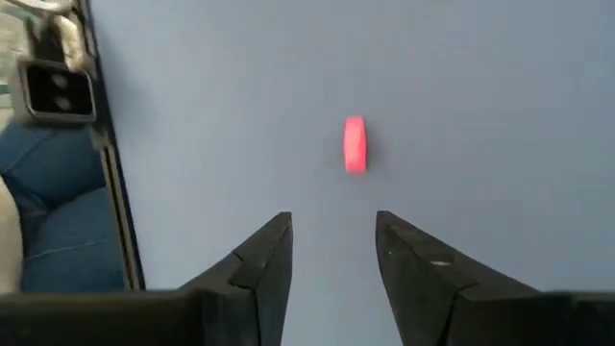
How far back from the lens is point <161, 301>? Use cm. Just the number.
3.5
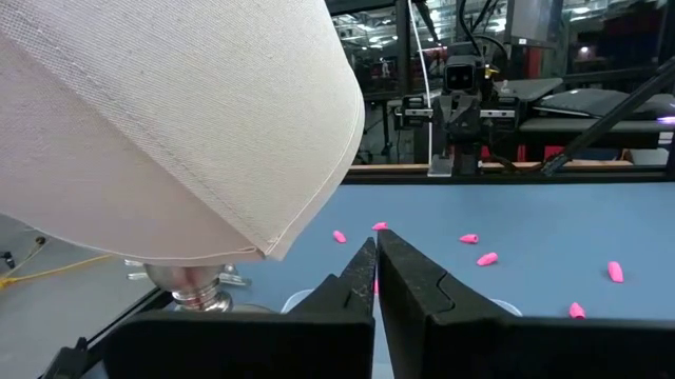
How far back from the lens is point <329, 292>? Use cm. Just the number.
6.9
